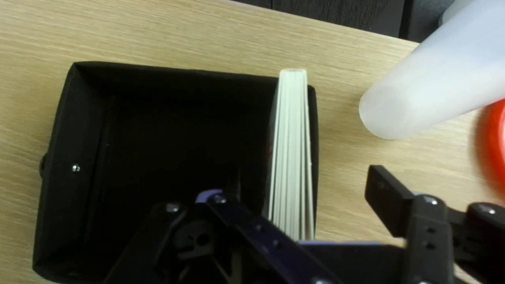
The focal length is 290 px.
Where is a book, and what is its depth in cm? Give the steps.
Location: (291, 157)
Edge pixels: (272, 155), (311, 153)
Span in the image = √((311 − 272)² + (155 − 153)²) = 39 px
Actual span ≈ 1.9 cm
Depth = focal length × actual span ÷ span in the image = 290 × 1.9 ÷ 39 = 14.1 cm
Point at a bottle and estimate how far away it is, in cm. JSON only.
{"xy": [438, 75], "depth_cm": 16.1}
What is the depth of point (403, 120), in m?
0.210
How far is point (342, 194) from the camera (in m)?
0.251
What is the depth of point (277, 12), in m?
0.276
